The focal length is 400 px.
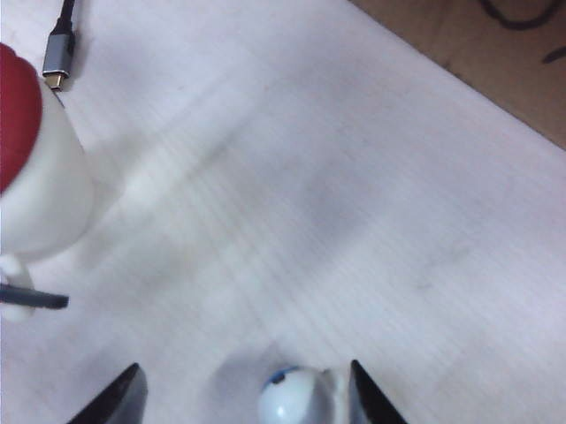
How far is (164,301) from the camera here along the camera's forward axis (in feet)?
0.484

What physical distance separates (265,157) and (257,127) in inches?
0.60

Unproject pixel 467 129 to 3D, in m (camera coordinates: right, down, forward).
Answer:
(0.074, -0.034, 0.167)

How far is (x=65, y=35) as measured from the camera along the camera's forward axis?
188 mm

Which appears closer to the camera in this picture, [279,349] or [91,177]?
[279,349]

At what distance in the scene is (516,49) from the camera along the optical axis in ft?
0.485

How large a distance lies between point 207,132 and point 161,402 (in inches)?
4.15

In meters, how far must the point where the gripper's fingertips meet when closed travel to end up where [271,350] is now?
0.045

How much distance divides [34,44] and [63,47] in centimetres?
2.3

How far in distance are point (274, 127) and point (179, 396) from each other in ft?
0.358

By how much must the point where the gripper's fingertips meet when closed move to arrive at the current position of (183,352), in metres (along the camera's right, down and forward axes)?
(-0.028, 0.012, 0.045)

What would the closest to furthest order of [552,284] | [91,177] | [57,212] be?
[57,212] < [552,284] < [91,177]

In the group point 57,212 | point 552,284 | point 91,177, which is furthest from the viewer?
point 91,177

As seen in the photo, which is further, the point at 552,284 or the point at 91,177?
the point at 91,177

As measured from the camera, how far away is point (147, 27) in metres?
0.196

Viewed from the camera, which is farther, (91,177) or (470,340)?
(91,177)

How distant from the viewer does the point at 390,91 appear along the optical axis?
0.577 ft

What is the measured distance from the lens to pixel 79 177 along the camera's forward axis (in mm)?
131

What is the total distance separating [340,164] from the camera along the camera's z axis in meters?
0.164

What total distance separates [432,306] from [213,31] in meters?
0.156

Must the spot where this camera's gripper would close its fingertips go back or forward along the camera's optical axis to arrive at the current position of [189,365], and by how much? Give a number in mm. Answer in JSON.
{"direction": "forward", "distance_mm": 43}

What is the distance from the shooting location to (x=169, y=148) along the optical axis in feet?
0.561

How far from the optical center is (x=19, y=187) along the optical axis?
0.339 feet

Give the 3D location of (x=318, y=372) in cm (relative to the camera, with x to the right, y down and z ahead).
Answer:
(0.9, 5.0, 12.5)

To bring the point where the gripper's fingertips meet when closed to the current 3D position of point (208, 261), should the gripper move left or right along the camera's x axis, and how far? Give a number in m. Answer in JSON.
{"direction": "left", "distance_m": 0.021}

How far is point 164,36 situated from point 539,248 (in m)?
0.186

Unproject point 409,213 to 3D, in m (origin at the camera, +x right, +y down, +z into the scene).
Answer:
(0.047, 0.001, 0.155)
